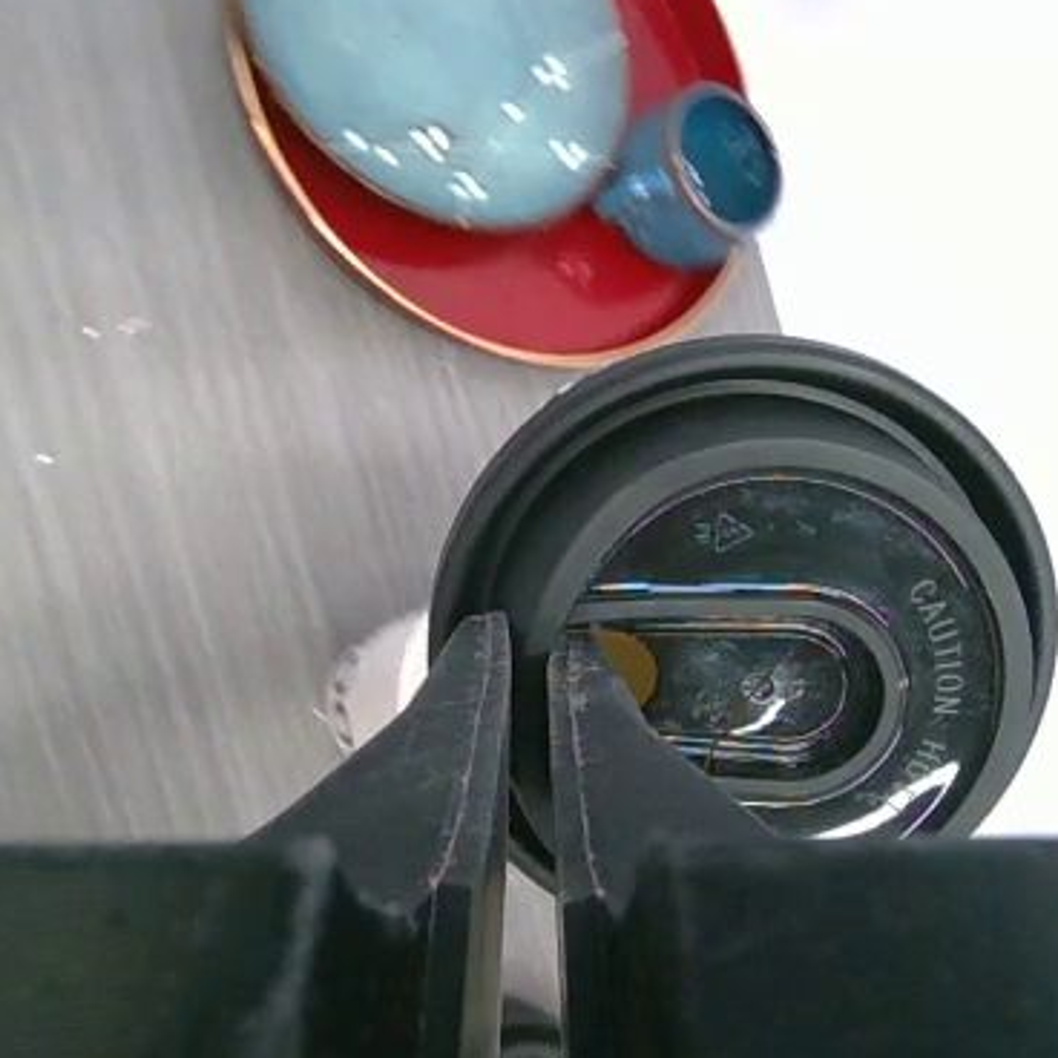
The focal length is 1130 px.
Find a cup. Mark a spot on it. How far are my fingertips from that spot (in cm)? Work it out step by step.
Where the fingertips would meet: at (526, 652), depth: about 14.9 cm
Cup: at (694, 188), depth: about 57.2 cm
Ahead = object depth - fingertip depth = 57.2 - 14.9 = 42.3 cm
Right of the fingertips: about 7.7 cm
Down from the fingertips: about -18.5 cm
Straight-line distance = sqrt(ahead^2 + right^2 + down^2) = sqrt(42.3^2 + 7.7^2 + (-18.5)^2) = 46.8 cm
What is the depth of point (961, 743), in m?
0.150
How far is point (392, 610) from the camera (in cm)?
50.4
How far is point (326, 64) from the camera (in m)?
0.509
